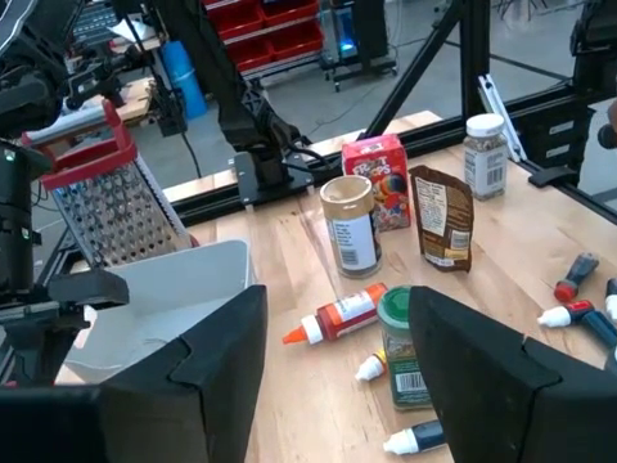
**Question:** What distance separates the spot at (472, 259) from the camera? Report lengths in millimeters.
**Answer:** 491 mm

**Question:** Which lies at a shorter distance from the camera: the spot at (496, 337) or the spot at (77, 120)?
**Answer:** The spot at (496, 337)

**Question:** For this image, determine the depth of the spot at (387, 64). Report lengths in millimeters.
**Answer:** 3850 mm

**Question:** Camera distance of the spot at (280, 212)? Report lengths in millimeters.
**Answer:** 675 mm

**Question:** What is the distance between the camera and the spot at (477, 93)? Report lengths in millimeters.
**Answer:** 684 mm

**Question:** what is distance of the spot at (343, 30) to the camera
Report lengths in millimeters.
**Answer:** 3856 mm

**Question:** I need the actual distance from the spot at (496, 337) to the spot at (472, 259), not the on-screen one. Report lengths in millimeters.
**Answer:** 446 mm

